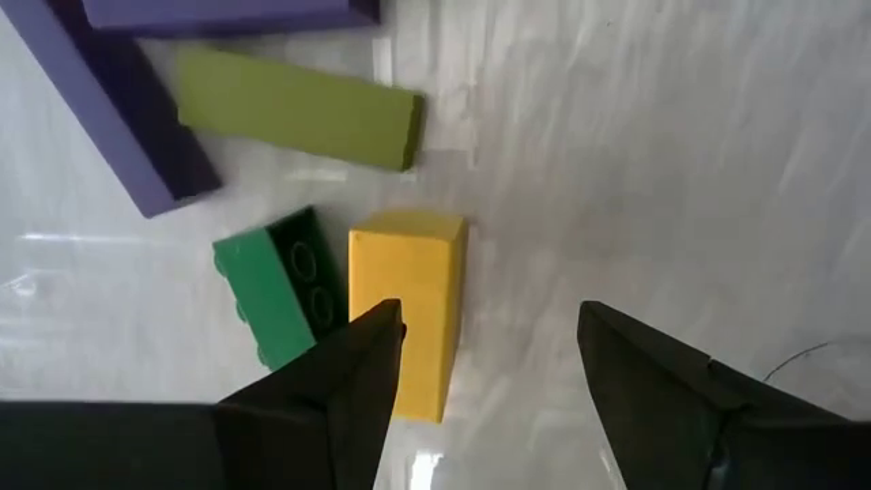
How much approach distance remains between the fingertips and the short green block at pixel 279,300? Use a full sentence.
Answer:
Looking down the gripper's axis, the fingertips are behind the short green block at pixel 279,300 by 2 centimetres.
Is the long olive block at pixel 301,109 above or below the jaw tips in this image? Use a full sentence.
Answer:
The long olive block at pixel 301,109 appears above the jaw tips in the image.
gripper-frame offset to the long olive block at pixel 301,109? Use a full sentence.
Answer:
I can touch the long olive block at pixel 301,109 with my fingertips by moving 5 centimetres to the left, 5 centimetres up and 4 centimetres forward.
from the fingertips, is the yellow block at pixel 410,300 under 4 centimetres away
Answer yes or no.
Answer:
Yes.
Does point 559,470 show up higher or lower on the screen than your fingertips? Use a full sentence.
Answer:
Point 559,470 is lower in the picture.
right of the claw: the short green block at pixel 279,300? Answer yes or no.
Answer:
No.
